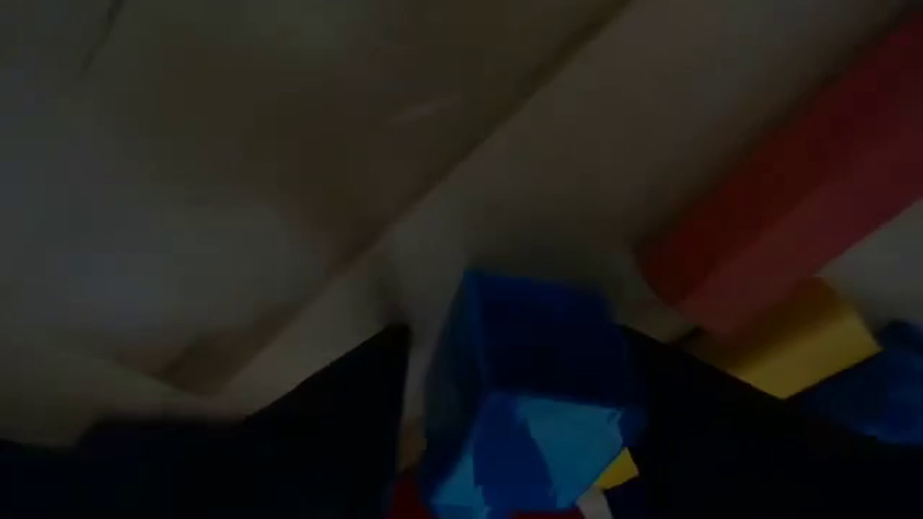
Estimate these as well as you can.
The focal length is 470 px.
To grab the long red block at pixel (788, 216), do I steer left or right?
Relative to my fingers, the long red block at pixel (788, 216) is on my right.
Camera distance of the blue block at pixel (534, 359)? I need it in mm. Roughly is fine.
In camera coordinates, the blue block at pixel (534, 359) has a depth of 80 mm.
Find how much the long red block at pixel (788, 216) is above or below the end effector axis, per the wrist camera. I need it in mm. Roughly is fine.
In the gripper's frame, the long red block at pixel (788, 216) sits relative to its pointing line, up or down, at 36 mm up.
